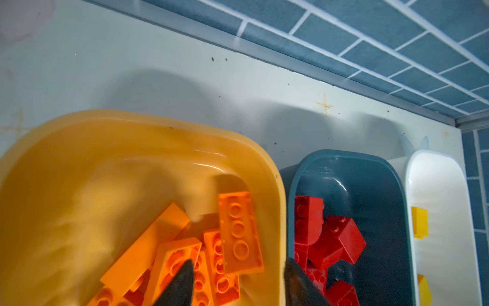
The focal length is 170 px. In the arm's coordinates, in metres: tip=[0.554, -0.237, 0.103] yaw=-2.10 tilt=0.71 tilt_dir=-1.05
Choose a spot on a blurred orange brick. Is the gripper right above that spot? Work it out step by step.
Blurred orange brick: at (239, 232)
Spot straight below the gripper: (207, 235)
Offset right in the image ~ 0.024 m
Offset up in the image ~ 0.003 m
Image right, in the arm's axes = (cos(yaw), sin(yaw)) = (cos(-2.10), sin(-2.10)) = (-0.505, -0.863)
Image up, in the arm's axes = (-sin(yaw), cos(yaw)) = (0.863, -0.505)
Move = offset right * image right + offset up * image up = 0.024 * (-0.505, -0.863) + 0.003 * (0.863, -0.505) = (-0.010, -0.022) m
New position = tip + move = (0.554, -0.237) + (-0.010, -0.022) = (0.544, -0.259) m
Distance to move = sqrt((-0.010)**2 + (-0.022)**2) = 0.024 m
Lined up (within 0.02 m)? 0.024 >= 0.02, so no
